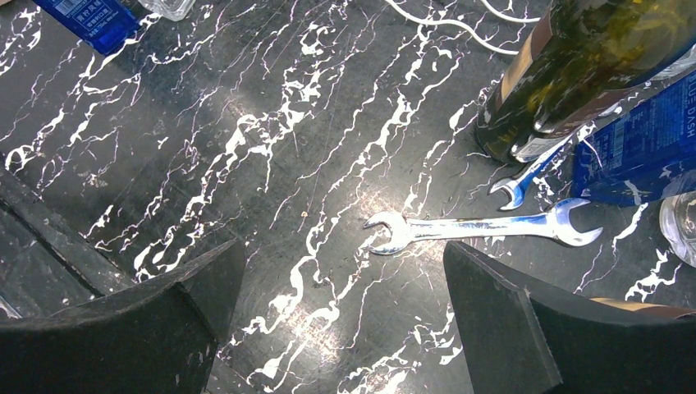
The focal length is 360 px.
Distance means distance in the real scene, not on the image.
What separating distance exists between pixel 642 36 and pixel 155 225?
0.422m

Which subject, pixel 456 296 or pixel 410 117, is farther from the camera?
pixel 410 117

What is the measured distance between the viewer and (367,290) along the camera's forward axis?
13.76 inches

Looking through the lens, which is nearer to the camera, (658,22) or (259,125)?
(658,22)

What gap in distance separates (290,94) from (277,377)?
293 mm

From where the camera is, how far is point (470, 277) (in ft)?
0.382

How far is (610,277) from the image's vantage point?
1.099 ft

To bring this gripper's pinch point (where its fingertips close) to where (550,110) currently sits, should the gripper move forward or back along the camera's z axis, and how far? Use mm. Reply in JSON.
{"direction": "forward", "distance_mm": 101}

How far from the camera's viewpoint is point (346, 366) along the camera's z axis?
33.8cm

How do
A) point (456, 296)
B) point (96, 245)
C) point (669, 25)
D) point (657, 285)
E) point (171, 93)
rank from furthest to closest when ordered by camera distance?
1. point (171, 93)
2. point (96, 245)
3. point (657, 285)
4. point (669, 25)
5. point (456, 296)

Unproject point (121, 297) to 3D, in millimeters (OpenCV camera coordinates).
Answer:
(-55, 23, 85)

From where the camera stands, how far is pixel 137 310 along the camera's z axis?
0.248 ft

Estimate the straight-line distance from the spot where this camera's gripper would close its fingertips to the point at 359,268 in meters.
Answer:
0.211

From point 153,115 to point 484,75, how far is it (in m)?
0.372

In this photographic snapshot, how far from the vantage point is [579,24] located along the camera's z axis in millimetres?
189

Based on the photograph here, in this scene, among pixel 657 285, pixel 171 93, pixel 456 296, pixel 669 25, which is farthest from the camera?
pixel 171 93

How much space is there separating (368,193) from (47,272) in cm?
35.7

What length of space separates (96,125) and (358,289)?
13.85 inches

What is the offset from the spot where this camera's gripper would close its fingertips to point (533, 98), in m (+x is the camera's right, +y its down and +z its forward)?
(0.134, -0.092, 0.102)

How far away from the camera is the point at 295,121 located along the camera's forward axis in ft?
1.277

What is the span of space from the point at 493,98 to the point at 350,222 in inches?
6.94

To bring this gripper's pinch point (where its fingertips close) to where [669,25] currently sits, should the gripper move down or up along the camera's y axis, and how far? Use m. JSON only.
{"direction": "up", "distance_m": 0.104}

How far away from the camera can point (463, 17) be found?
0.397 meters

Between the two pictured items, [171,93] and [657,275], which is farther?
[171,93]

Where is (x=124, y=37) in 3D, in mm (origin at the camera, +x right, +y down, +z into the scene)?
(-269, -196, 422)

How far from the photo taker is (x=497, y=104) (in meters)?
0.296

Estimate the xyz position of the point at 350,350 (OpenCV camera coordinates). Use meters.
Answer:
(0.002, 0.143, 0.340)
